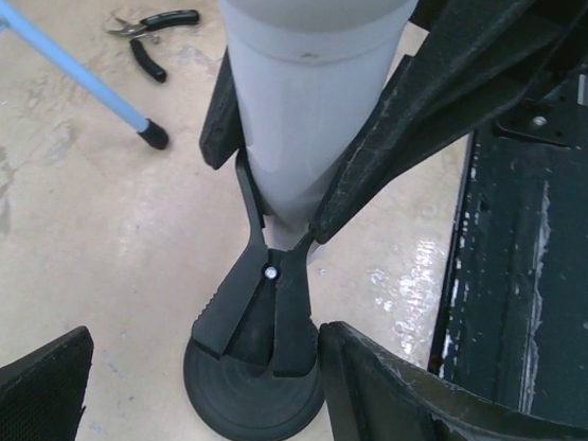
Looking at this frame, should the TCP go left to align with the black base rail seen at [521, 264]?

No.

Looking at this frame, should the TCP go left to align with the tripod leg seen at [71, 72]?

Yes.

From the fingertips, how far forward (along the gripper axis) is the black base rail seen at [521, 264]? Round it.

16 cm.

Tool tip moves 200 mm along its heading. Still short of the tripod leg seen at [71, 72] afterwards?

Yes.

